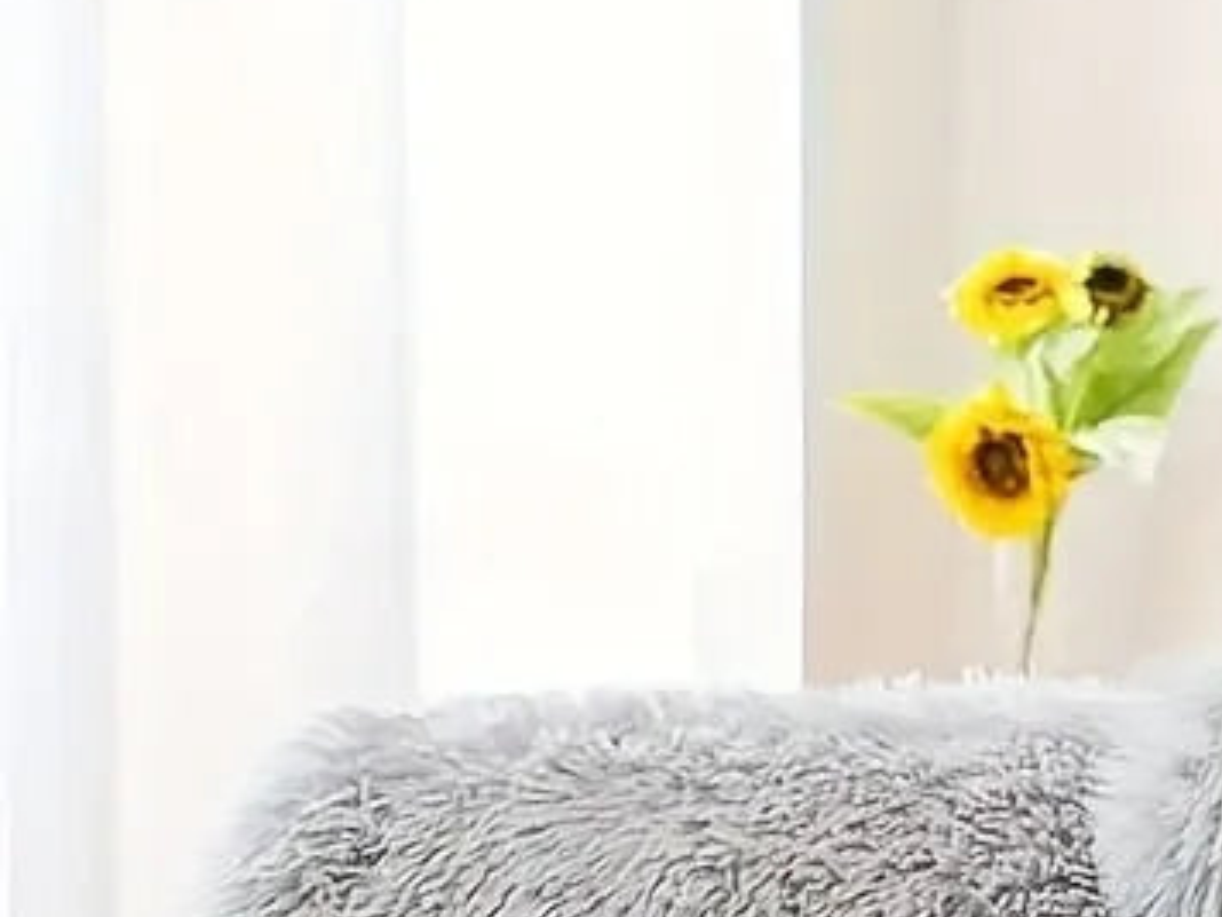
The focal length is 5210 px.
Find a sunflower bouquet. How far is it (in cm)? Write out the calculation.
Pixel: (1052, 396)
Edges: (973, 530), (1134, 266)
Span in the image = sqrt((1134 - 973)^2 + (530 - 266)^2) = 309 px
Actual span: about 15.7 cm
Depth = focal length * actual span / span in the image = 5210 * 15.7 / 309 = 264.7 cm
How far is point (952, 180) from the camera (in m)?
2.88
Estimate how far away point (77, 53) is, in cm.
224.7
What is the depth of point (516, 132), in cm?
260.8
